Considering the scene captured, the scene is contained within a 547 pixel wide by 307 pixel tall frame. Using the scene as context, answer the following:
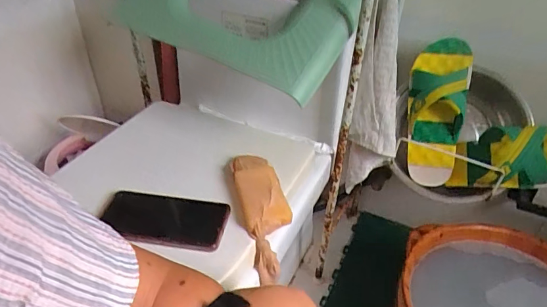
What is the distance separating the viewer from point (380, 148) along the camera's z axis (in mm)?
720

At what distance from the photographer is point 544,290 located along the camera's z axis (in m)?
0.700

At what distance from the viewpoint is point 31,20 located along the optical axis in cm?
77.8

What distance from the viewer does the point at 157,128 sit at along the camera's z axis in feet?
2.432

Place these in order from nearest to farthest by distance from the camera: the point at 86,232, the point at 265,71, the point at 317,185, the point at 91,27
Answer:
the point at 86,232 → the point at 265,71 → the point at 317,185 → the point at 91,27

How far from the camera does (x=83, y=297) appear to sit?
0.252m

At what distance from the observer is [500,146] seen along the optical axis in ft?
2.398

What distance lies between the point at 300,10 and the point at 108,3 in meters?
0.410

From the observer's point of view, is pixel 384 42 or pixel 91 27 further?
pixel 91 27

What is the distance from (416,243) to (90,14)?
0.786 m

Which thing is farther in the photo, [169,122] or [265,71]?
[169,122]

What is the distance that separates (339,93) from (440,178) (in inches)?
10.30

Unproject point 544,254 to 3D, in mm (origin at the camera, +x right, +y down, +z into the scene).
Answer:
(496, 186, 744)

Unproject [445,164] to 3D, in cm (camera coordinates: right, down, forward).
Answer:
(31.7, 2.0, 75.5)

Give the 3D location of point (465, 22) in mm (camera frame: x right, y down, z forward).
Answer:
(432, -294, 919)

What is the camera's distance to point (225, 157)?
662 millimetres

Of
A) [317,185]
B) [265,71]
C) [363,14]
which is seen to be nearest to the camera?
[363,14]

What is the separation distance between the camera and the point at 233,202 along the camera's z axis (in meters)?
0.587

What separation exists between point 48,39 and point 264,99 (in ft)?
1.460

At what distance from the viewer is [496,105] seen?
2.493ft

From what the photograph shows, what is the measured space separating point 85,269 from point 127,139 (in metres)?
0.516

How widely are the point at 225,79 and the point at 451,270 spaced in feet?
1.849

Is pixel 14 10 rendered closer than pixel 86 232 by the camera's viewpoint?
No
